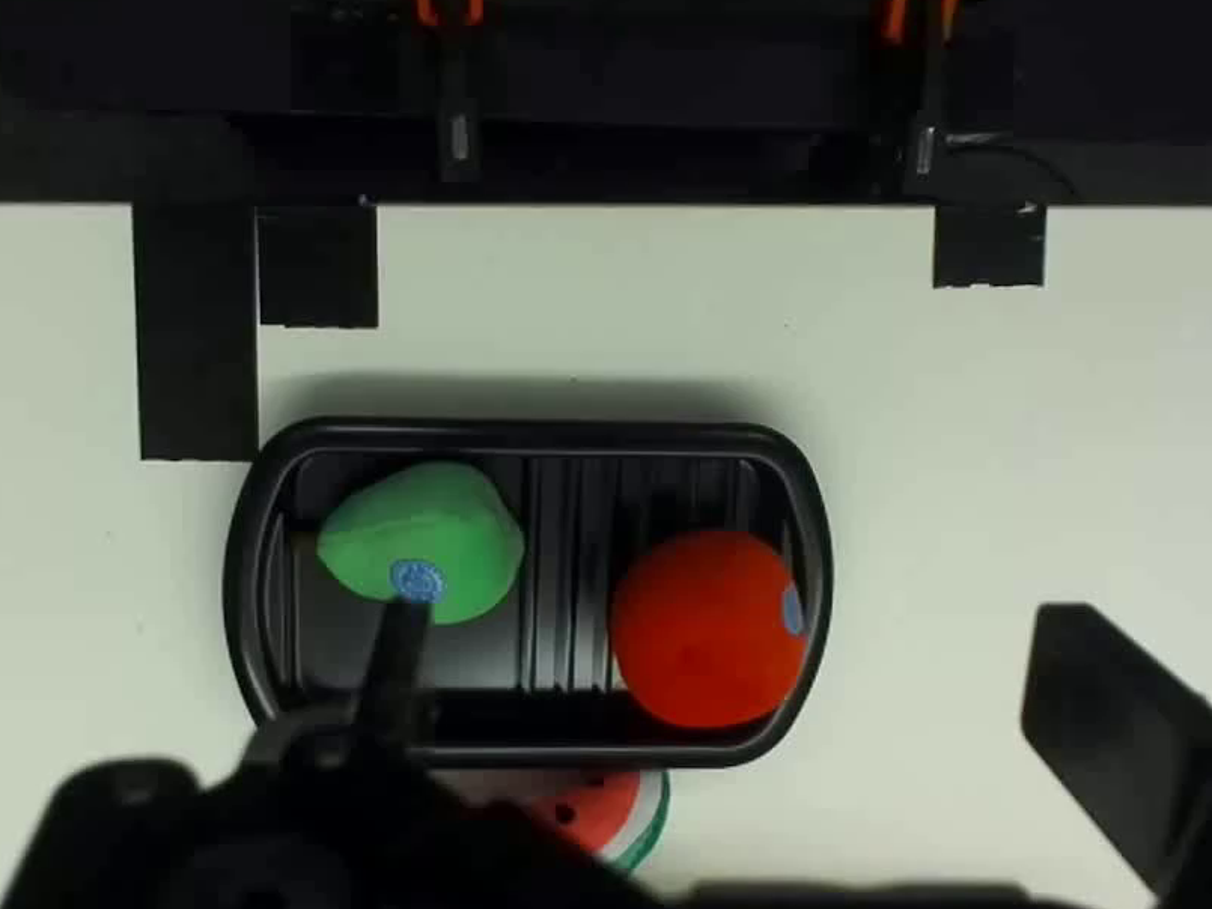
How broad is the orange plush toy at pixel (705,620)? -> 0.077 metres.
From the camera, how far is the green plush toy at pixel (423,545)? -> 0.428 metres.
